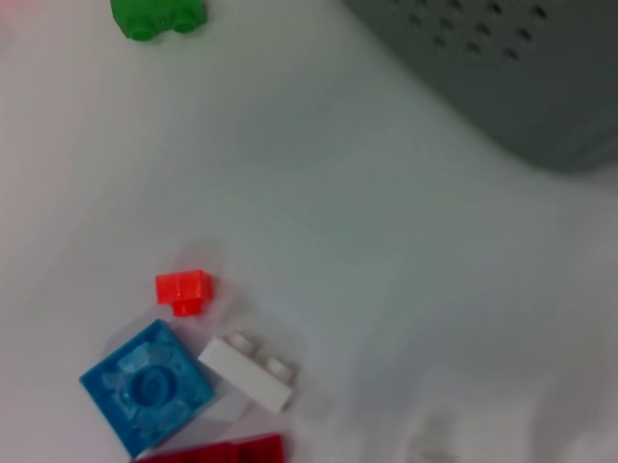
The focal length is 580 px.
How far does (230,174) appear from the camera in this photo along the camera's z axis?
21.4cm

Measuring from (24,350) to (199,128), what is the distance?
0.324ft

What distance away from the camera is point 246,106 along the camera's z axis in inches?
8.59

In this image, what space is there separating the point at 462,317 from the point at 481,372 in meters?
0.02

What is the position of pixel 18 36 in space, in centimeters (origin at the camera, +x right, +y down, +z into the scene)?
(-11.2, -7.5, 22.3)

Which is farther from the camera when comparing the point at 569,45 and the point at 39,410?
the point at 39,410

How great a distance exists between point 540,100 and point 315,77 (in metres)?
0.09

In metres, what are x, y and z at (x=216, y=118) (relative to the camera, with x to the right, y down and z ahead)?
(-0.036, -0.043, 0.218)

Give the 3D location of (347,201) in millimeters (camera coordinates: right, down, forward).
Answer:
(12, -12, 212)

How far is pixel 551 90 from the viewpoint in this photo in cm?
15.8

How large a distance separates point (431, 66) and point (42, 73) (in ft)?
0.47

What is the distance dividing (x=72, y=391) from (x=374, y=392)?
4.05 inches

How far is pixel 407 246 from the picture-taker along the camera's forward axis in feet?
0.69

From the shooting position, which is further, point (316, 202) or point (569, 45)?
point (316, 202)

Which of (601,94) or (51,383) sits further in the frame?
(51,383)

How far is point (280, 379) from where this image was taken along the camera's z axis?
0.20 m

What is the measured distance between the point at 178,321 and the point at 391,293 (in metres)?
0.08

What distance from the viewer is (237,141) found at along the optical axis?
216 millimetres

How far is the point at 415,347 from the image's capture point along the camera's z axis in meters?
0.20

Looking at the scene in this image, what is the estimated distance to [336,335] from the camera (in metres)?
0.20

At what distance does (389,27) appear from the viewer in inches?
7.93
